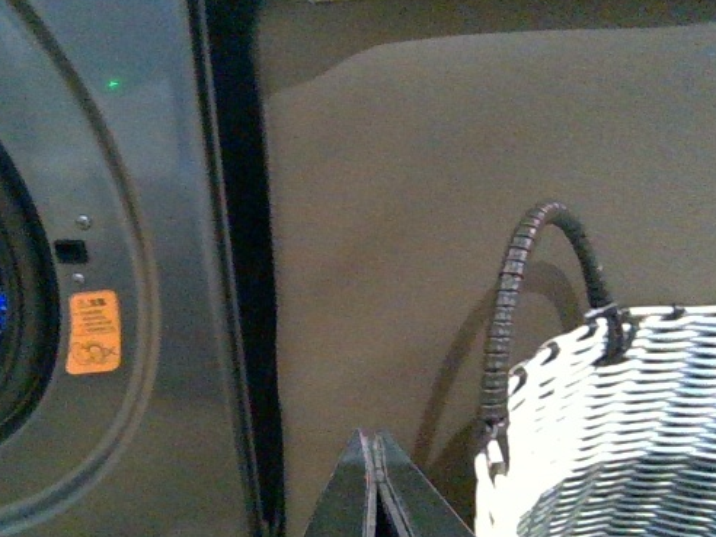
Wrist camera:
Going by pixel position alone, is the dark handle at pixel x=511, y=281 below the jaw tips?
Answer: No.
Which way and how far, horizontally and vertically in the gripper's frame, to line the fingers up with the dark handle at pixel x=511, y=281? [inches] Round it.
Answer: 3 inches right; 1 inch down.
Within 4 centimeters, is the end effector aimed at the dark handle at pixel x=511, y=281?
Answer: No.
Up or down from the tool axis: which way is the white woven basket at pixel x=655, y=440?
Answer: Down.
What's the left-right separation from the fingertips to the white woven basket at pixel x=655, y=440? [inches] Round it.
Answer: 8 inches right.
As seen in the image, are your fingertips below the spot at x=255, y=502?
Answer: No.
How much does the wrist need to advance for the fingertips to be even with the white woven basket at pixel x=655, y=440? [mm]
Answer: 176 millimeters.
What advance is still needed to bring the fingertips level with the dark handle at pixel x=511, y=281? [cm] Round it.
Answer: 12 centimeters.
